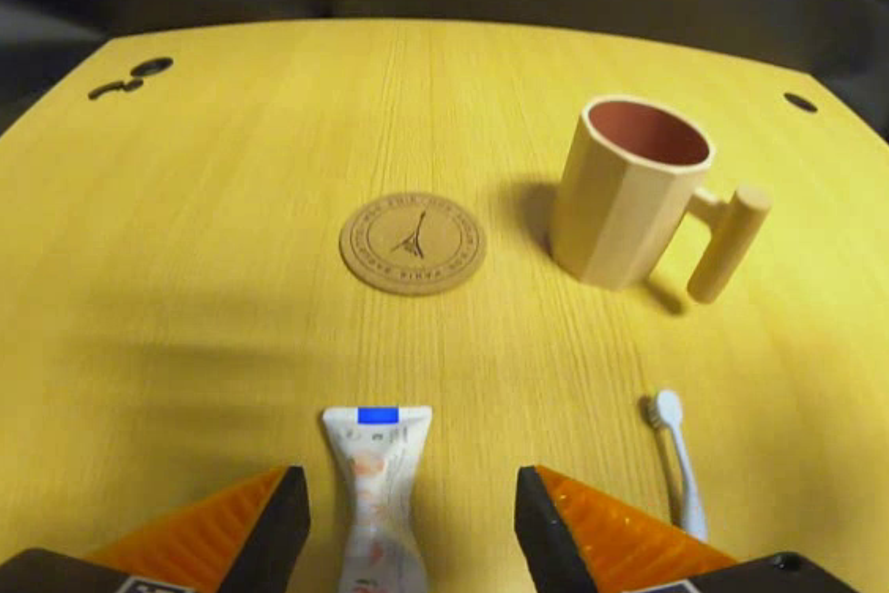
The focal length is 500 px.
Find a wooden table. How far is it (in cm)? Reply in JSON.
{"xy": [169, 275], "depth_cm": 28.5}
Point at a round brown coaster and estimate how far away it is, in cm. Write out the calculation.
Position in the image: (410, 243)
Edge pixels: (339, 244), (486, 244)
Size in pixels = 486 − 339 = 147 px
Physical size ≈ 9.0 cm
Depth = focal length × physical size ÷ size in pixels = 500 × 9.0 ÷ 147 = 30.6 cm
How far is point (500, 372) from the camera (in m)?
0.249
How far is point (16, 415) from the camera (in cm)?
20.6
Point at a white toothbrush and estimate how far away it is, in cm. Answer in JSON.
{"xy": [675, 447], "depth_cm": 21.2}
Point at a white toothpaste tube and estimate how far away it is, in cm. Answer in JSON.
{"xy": [380, 555], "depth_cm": 17.1}
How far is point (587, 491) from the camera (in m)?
0.122
